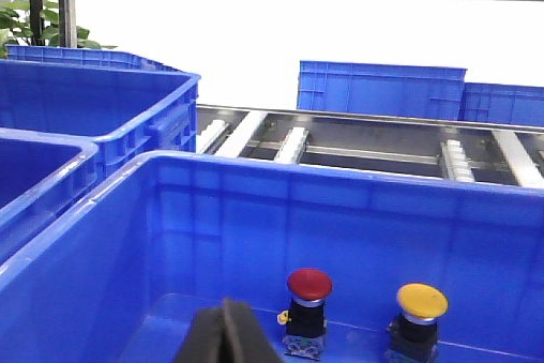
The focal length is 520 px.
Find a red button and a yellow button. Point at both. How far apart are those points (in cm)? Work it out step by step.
Red button: pixel (310, 283), depth ≈ 43.6 cm
Yellow button: pixel (420, 299), depth ≈ 41.5 cm
Difference across the image ≈ 8.3 cm
Depth difference = 43.6 - 41.5 = 2.1 cm
Total distance = √(difference across the image² + depth difference²) = √(8.3² + 2.1²) = 8.6 cm
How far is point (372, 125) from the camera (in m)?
1.009
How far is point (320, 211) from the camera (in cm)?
45.4
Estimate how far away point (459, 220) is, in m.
0.423
